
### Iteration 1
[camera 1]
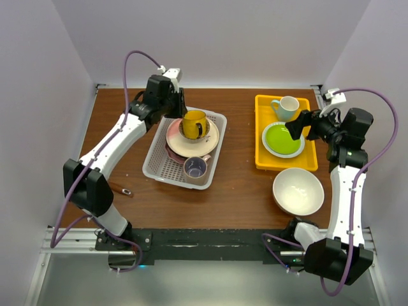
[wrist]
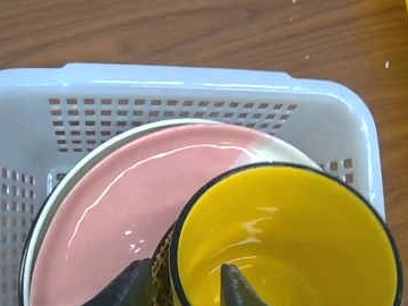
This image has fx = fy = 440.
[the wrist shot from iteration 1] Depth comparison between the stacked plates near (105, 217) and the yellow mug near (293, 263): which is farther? The stacked plates
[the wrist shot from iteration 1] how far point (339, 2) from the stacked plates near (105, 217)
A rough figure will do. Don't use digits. Thirteen inches

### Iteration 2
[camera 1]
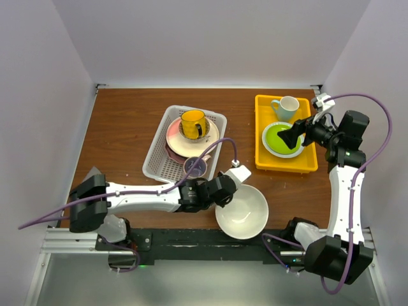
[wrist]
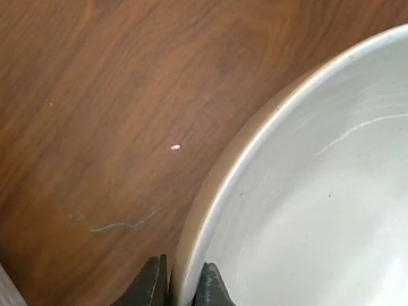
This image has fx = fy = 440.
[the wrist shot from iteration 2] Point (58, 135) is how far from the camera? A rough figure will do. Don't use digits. Ten inches
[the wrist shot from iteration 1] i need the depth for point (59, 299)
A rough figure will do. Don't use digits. Nine inches
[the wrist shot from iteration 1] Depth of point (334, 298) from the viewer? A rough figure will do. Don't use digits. Eight inches
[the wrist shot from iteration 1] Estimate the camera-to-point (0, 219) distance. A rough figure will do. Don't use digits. Eleven inches
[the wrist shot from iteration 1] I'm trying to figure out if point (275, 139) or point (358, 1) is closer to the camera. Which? Point (275, 139)
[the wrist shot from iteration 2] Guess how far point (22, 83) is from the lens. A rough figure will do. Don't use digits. Ten inches
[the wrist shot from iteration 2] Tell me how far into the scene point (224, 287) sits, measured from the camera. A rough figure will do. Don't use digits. Four inches
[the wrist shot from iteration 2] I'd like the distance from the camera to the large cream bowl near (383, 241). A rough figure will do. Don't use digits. Eight inches
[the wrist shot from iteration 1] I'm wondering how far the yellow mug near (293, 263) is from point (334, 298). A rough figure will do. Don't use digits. One inch
